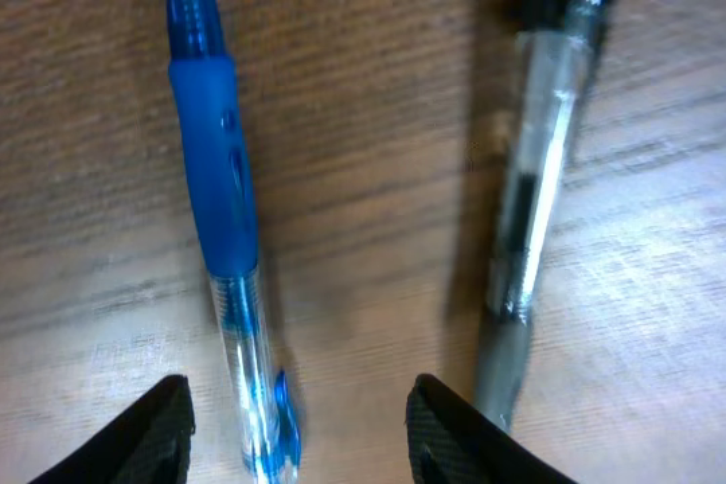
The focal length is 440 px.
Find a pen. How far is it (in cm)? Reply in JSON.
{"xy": [203, 65], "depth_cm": 7.1}
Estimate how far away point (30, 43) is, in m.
0.077
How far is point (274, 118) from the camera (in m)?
0.083
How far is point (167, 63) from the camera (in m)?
0.079
